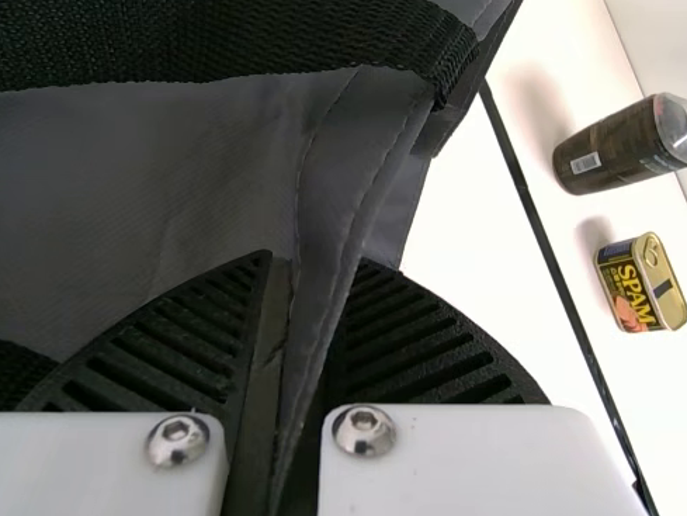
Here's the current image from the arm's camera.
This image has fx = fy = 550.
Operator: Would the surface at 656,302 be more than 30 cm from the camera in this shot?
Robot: Yep
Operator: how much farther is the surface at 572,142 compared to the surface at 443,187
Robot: 7.5 cm
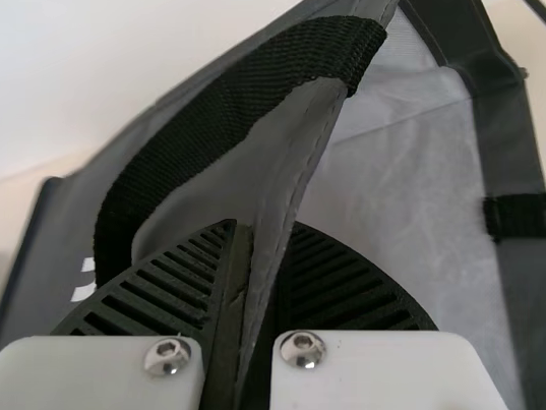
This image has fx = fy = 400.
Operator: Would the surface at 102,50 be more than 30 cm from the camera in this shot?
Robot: Yep
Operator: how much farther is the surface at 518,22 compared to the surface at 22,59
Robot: 10.3 cm
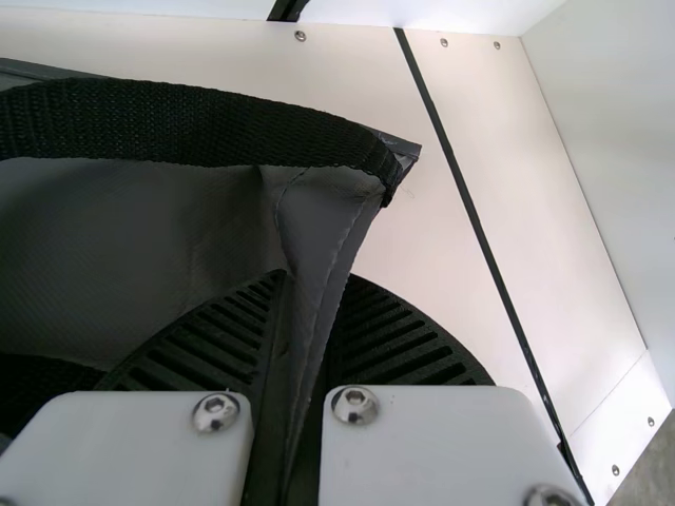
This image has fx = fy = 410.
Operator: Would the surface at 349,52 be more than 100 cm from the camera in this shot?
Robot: Nope
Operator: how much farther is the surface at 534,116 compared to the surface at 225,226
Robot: 39.3 cm
